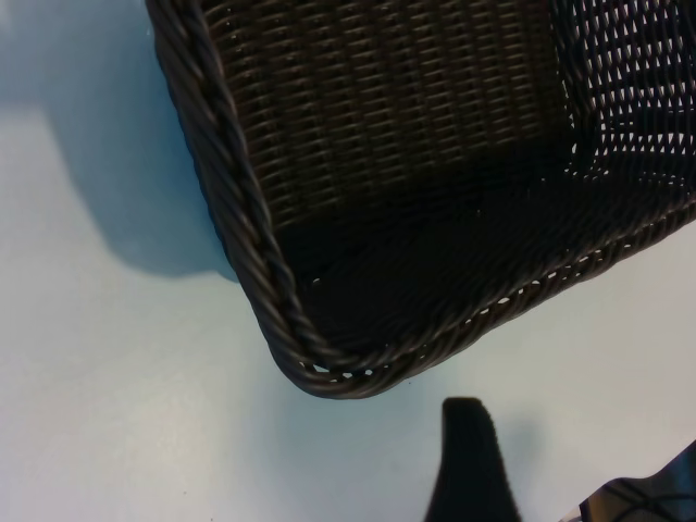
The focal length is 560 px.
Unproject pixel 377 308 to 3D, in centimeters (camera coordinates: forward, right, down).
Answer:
(22.8, 0.9, 2.5)

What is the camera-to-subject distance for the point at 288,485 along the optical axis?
314 millimetres

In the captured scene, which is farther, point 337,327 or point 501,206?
point 501,206

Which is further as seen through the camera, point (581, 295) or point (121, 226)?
point (581, 295)

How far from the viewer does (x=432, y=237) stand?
0.945 feet

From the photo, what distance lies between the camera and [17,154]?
23.3cm

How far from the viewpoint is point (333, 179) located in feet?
0.92

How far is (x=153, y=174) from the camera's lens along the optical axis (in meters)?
0.26

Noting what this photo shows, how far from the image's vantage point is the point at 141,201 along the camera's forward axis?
0.26 meters

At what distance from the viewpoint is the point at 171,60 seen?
0.16 meters

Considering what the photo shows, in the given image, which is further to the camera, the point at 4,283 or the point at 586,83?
the point at 586,83

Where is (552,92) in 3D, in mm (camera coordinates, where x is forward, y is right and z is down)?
(333, 116, -90)

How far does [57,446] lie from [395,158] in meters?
0.21

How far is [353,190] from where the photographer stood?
28.5cm

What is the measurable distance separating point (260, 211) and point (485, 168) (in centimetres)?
18.1

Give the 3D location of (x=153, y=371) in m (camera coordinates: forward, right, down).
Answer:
(0.270, -0.096, 0.060)

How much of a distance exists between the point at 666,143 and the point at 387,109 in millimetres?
149

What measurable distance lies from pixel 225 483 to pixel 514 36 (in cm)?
28.8

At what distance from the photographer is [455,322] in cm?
21.1

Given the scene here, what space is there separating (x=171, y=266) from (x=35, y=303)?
2.28 inches

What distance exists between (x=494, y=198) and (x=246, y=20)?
160mm
